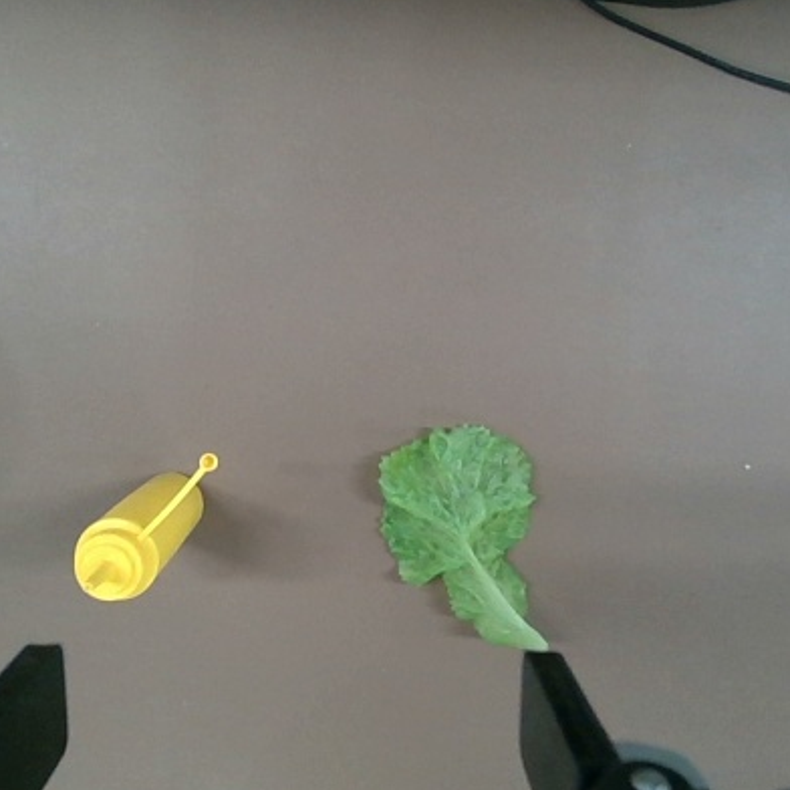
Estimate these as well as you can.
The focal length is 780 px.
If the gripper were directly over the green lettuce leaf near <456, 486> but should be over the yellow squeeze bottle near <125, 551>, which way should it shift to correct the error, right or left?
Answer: left
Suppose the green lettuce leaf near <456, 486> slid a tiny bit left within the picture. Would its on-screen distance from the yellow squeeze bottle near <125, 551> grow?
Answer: no
